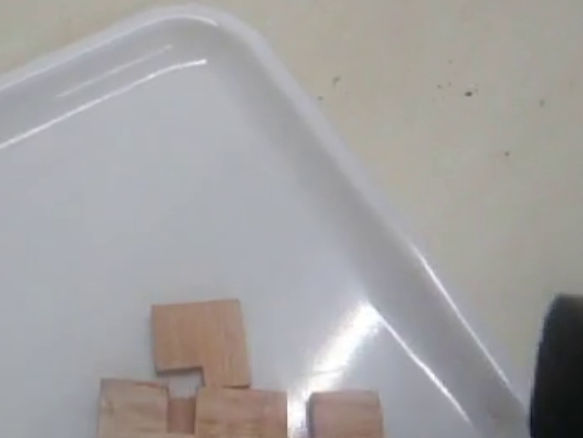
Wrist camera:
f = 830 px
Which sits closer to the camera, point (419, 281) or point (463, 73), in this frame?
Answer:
Looks like point (419, 281).
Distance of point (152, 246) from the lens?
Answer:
About 9.6 inches.
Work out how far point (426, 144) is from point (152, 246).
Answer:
3.7 inches or so.
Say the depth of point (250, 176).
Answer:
10.1 inches or so.
